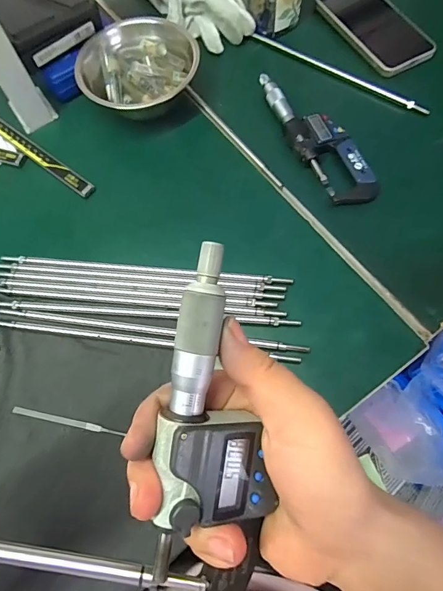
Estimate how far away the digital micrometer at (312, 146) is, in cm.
42.7
